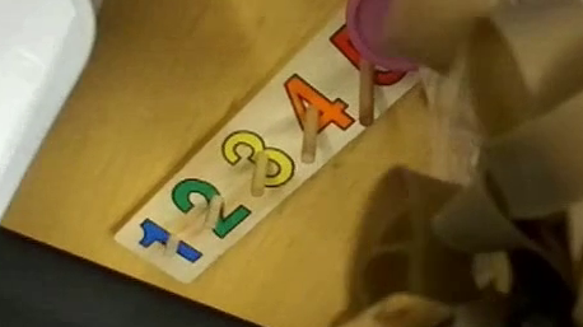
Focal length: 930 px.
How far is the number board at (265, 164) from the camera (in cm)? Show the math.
Actual span ≈ 5.2 cm
Edges: (227, 125), (292, 192)
Apparent span = √((292 − 227)² + (192 − 125)²) = 93 px
Distance from the camera = focal length × actual span ÷ apparent span = 930 × 5.2 ÷ 93 = 52.0 cm
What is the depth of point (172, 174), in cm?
51.8
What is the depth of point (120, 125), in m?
0.500
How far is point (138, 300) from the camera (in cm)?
57.2
